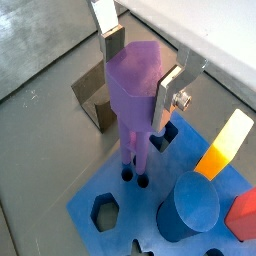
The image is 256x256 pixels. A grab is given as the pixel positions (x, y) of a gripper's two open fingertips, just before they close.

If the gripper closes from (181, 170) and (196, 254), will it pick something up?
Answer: Yes

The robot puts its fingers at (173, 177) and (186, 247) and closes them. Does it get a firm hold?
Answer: Yes

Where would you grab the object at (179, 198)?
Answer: [[168, 175], [207, 247]]

